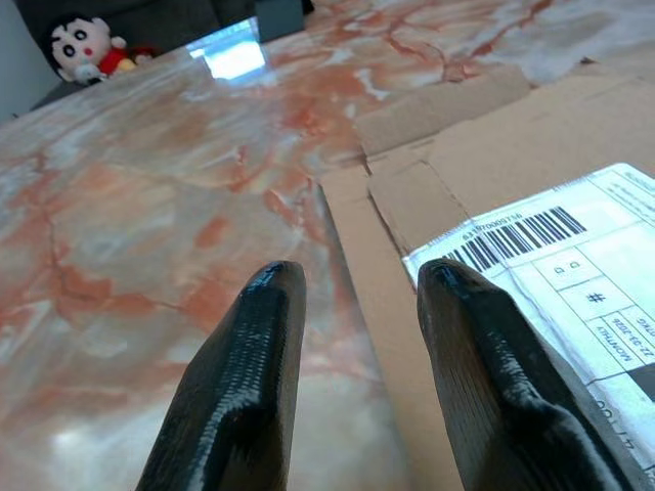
Prompt: How far does the camera sit from pixel (198, 106)? Round it. Answer in a sentence.
Response: The scene depth at pixel (198, 106) is 43 cm.

Prompt: How far does the camera sit from pixel (584, 236)? Round it. Answer in a sentence.
Response: The scene depth at pixel (584, 236) is 15 cm.

Prompt: How far does the camera sit from pixel (262, 37)? Round it. Answer in a sentence.
Response: The scene depth at pixel (262, 37) is 55 cm.

